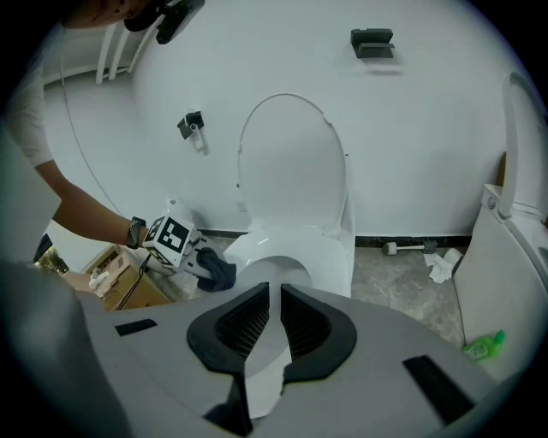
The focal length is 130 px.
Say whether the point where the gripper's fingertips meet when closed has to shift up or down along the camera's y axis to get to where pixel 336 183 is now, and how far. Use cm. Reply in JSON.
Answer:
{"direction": "up", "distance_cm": 15.3}

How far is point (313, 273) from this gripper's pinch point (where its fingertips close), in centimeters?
19.9

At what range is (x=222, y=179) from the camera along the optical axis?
915 millimetres

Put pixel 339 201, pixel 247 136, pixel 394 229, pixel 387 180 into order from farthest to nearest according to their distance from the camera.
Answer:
pixel 394 229
pixel 387 180
pixel 247 136
pixel 339 201

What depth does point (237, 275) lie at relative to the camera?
33.7 cm

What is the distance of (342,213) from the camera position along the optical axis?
335 mm

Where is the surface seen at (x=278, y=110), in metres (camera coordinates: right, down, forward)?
(0.008, -0.319, 0.306)

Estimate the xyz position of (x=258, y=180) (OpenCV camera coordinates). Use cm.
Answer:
(-6.0, -13.9, 42.2)

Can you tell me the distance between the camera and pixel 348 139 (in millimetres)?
482

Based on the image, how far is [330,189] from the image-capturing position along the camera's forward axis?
1.087 ft

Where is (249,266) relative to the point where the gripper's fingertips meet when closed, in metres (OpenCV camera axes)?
(-0.071, 0.080, 0.257)

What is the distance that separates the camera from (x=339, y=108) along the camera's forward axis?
1.384ft

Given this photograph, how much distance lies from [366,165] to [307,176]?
0.398 meters

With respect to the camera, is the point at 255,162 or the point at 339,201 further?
the point at 255,162

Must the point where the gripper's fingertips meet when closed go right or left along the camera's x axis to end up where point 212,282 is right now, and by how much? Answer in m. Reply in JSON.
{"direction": "left", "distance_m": 0.144}

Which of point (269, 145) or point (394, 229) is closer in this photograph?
point (269, 145)

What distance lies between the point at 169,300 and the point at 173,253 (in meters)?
0.770

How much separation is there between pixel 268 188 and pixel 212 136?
2.301 ft

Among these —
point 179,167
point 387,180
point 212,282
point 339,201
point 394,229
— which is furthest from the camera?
point 179,167

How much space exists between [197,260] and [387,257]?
0.917 meters

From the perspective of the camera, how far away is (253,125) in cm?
35.5

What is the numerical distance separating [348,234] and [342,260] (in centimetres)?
12.8

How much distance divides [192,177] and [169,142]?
440 millimetres

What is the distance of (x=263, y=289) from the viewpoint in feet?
0.321

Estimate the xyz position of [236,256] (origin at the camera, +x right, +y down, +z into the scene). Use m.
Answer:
(-0.118, 0.105, 0.372)

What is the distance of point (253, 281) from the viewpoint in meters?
0.385

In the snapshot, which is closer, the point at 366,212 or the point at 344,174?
the point at 344,174
